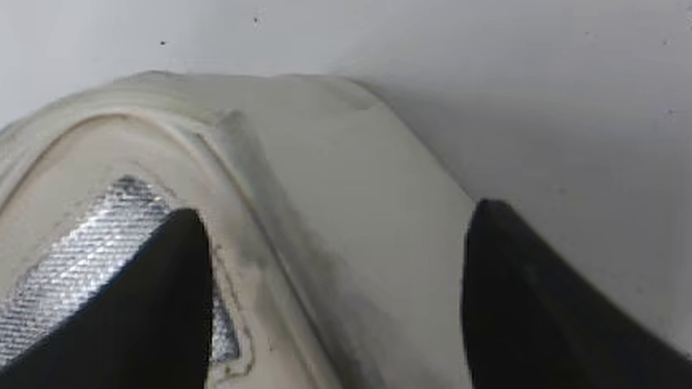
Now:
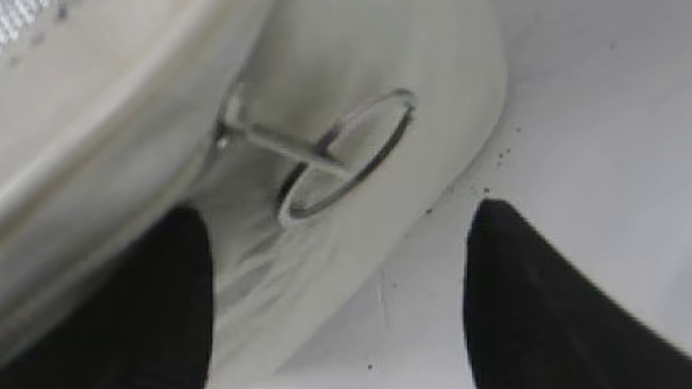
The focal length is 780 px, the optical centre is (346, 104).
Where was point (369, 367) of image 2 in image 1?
out of view
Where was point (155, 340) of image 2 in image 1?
on the gripper
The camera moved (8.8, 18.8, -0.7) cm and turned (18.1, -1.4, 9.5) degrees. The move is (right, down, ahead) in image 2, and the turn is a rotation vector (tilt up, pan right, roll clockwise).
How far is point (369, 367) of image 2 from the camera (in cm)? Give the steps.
In image 1: out of view, so can't triangulate
Estimated depth ≈ 19.1 cm
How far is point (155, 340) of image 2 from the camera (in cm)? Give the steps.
In image 1: it moves with the camera, so can't triangulate
Estimated depth ≈ 9.1 cm
